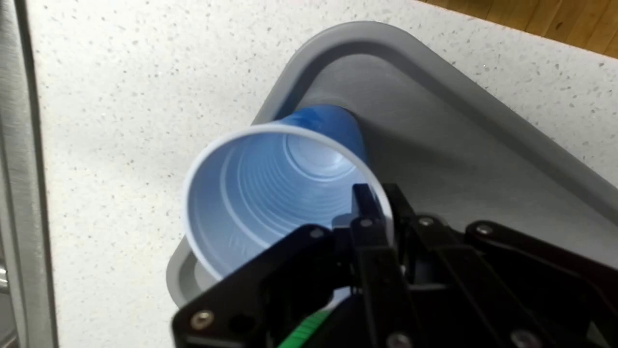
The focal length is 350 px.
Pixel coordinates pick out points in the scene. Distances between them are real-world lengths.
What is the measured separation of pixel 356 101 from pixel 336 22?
53 millimetres

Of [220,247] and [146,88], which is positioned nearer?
[220,247]

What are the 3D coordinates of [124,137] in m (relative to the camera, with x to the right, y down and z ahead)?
(-0.146, -0.026, 0.275)

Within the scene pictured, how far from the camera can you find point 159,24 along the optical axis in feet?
0.778

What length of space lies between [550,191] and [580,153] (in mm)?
33

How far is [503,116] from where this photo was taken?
0.229 m

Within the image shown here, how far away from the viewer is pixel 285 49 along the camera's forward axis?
23.7 centimetres

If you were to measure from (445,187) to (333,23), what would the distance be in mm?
145

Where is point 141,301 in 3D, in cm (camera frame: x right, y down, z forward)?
(-16.9, 13.0, 34.9)

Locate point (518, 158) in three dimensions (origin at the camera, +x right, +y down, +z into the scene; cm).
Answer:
(14.8, -0.8, 25.4)

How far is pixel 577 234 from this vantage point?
27.5 cm

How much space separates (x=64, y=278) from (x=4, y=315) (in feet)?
0.367

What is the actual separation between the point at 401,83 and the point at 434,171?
7.2 cm

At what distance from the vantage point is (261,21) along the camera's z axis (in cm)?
23.1

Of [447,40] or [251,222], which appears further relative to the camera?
[447,40]

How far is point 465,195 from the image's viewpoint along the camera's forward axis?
0.884 feet

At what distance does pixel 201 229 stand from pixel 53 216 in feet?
0.753

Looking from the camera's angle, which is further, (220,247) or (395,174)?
(395,174)

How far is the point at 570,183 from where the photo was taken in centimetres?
25.4

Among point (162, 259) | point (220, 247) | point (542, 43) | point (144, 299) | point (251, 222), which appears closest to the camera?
point (220, 247)

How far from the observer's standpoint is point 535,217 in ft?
0.893

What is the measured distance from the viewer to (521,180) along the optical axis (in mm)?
261

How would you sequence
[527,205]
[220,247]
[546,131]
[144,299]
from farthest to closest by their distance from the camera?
1. [144,299]
2. [527,205]
3. [546,131]
4. [220,247]
